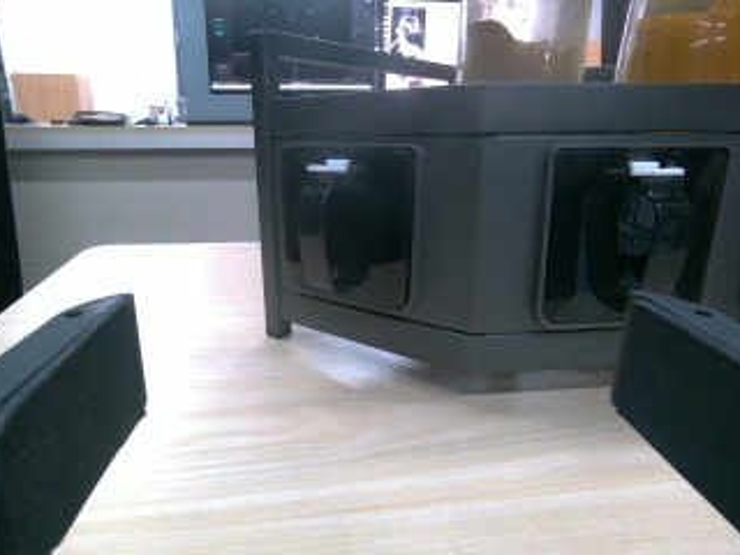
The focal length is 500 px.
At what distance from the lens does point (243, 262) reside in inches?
21.99

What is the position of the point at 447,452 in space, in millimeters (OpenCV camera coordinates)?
(36, 83, 241)

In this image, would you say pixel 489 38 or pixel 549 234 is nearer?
pixel 549 234

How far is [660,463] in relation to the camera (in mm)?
241

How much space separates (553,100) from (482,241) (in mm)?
73

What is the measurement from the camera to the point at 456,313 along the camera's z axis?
0.269 metres

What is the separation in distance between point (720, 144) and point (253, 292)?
1.151 ft

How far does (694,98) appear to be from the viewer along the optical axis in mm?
255

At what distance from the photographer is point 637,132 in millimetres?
254

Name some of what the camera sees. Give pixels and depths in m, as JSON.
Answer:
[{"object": "tray wall", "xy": [509, 220], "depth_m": 0.253}]

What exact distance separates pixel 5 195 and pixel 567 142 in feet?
4.500

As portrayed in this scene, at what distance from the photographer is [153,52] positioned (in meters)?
3.413

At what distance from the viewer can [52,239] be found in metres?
1.476

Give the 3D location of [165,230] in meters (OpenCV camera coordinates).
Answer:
(-0.656, -0.152, 1.562)

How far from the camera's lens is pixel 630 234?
0.247m

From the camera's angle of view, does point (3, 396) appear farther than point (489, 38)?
No

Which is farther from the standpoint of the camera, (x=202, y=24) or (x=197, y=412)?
(x=202, y=24)

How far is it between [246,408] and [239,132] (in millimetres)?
1404
